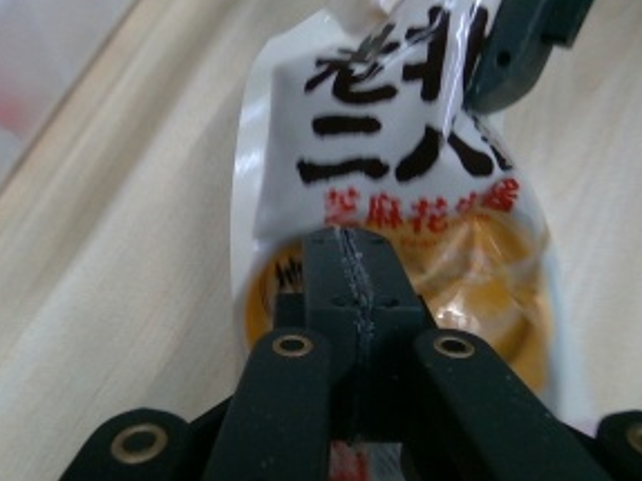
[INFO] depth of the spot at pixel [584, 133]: 17 centimetres.
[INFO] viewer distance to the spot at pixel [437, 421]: 6 centimetres.
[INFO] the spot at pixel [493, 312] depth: 9 centimetres.
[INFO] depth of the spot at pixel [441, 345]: 7 centimetres.
